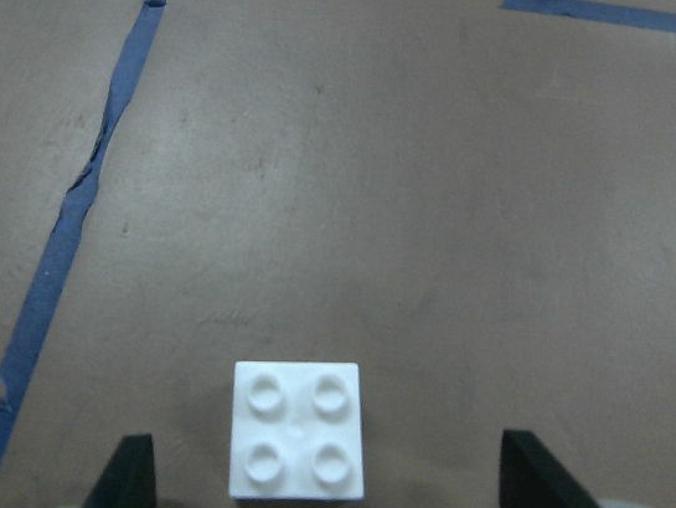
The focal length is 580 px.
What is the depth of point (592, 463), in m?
0.157
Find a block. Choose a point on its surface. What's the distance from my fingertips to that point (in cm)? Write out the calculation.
Where the fingertips would meet: pixel (324, 447), depth: about 16.0 cm
Block: pixel (297, 416), depth: about 14.1 cm
Forward = object depth - fingertip depth = 14.1 - 16.0 = -1.9 cm
Right of the fingertips: about -0.8 cm
Down from the fingertips: about -1.4 cm
Distance = sqrt(forward^2 + right^2 + down^2) = sqrt((-1.9)^2 + (-0.8)^2 + (-1.4)^2) = 2.5 cm
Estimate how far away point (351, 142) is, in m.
0.200
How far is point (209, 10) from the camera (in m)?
0.226
